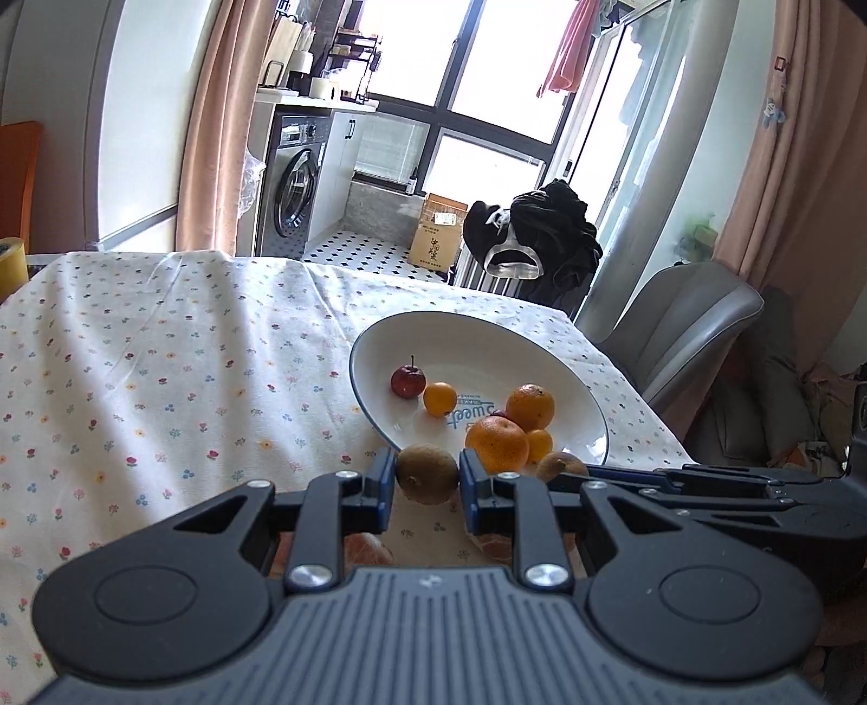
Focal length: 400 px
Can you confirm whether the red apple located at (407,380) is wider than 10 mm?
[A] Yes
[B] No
A
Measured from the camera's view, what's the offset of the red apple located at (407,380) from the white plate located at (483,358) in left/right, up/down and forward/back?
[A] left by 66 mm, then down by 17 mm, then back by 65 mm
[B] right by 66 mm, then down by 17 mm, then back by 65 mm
A
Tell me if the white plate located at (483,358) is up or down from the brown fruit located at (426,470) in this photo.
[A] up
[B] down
A
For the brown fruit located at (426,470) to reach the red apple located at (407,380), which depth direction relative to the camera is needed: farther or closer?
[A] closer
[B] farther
B
